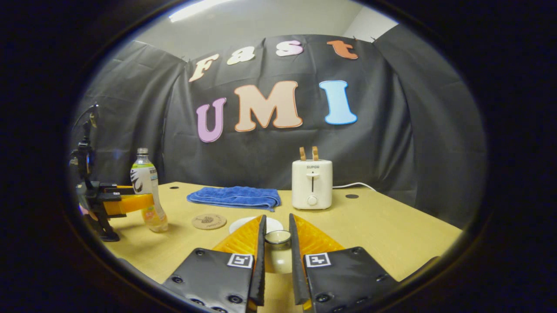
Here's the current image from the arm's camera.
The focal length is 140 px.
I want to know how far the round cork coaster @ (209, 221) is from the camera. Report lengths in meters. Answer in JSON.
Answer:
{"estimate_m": 0.314}
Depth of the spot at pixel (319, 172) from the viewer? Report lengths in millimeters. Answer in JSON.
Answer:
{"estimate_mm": 416}
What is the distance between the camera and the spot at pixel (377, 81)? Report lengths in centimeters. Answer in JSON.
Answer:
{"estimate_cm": 58.8}
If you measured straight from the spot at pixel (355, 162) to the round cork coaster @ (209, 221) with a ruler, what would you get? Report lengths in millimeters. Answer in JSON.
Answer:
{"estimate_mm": 722}
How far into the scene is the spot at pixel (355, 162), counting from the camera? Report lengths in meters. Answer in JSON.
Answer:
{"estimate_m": 0.667}
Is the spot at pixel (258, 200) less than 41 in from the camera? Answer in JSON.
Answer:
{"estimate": true}
